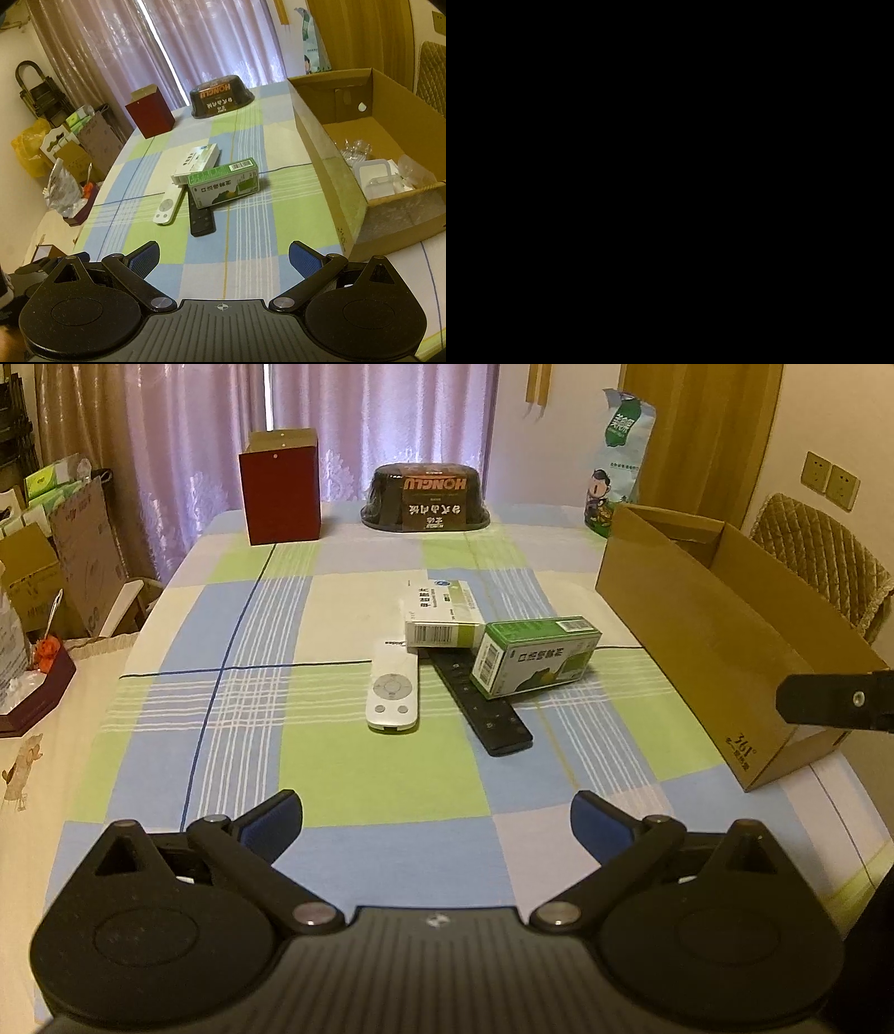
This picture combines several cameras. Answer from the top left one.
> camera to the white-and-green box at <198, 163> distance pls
about 411 mm
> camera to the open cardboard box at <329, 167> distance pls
about 237 mm
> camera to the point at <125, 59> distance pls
about 1253 mm
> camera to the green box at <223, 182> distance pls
about 337 mm
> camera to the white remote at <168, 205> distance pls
about 396 mm
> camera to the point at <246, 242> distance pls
about 304 mm
